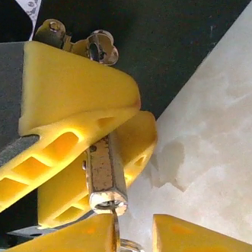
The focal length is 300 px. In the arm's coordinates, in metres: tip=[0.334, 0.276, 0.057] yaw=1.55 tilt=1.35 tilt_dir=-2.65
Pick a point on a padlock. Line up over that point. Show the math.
Padlock: pixel (106, 175)
Spot straight below the gripper: (247, 238)
Error right in the picture ≈ 0.002 m
Error up in the picture ≈ 0.015 m
Picture right, in the arm's axes = (cos(yaw), sin(yaw)) = (cos(1.55), sin(1.55)) = (0.021, 1.000)
Picture up, in the arm's axes = (-sin(yaw), cos(yaw)) = (-1.000, 0.021)
Move = error right × picture right + error up × picture up = 0.002 × (0.021, 1.000) + 0.015 × (-1.000, 0.021) = (-0.015, 0.002) m
Target = tip + move = (0.334, 0.276) + (-0.015, 0.002) = (0.319, 0.278) m
Distance to move = √((-0.015)² + 0.002²) = 0.015 m
Lined up already (within 0.02 m)? 0.015 < 0.02, so yes
